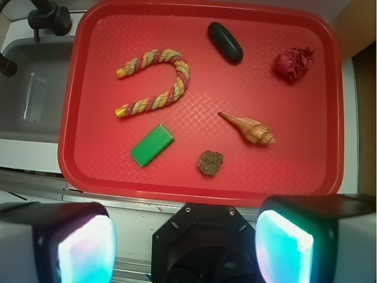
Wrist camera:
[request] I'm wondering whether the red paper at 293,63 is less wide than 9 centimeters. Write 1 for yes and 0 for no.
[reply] 1
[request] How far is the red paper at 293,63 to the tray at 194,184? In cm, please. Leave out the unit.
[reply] 22.2
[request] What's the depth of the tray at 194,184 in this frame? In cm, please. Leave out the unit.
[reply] 28.1
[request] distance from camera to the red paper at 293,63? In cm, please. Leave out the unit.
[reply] 26.4
